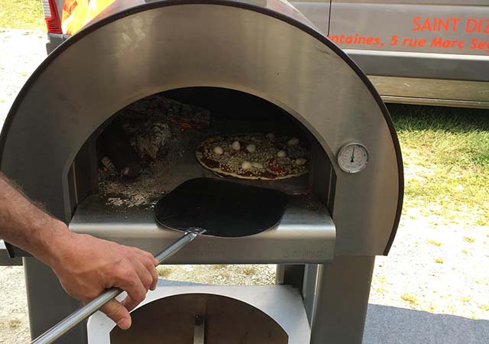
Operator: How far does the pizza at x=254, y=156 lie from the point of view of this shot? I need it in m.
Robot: 2.168 m
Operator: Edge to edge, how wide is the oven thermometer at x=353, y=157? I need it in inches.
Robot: 2.9 in
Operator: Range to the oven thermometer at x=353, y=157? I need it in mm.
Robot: 1724 mm
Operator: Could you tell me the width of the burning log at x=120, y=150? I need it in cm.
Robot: 8.6 cm
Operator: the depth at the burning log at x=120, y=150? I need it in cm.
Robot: 200.9 cm
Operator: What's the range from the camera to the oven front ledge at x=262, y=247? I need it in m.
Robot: 1.775 m
